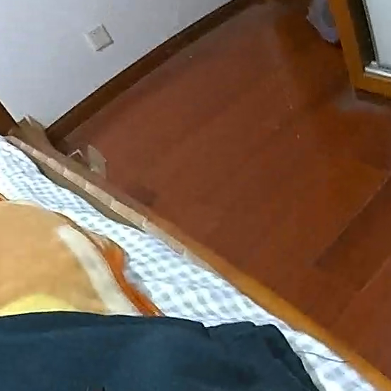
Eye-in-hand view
(1) Which is farther away in this picture, the surface at 299,176 or the wooden bed rail near 381,385?
Solution: The surface at 299,176.
(2) Is the surface at 218,44 farther from the camera than the surface at 373,44, or is it the other way around?
Solution: The surface at 218,44.
(3) Depth reading at the surface at 202,122, in cm?
Solution: 138.8 centimeters.
(4) What's the length of the vector from the surface at 202,122 to the surface at 5,246, in cm?
Solution: 113.2 centimeters.
(5) Distance of the surface at 347,11 from the lens, in cm?
Solution: 100.4 centimeters.
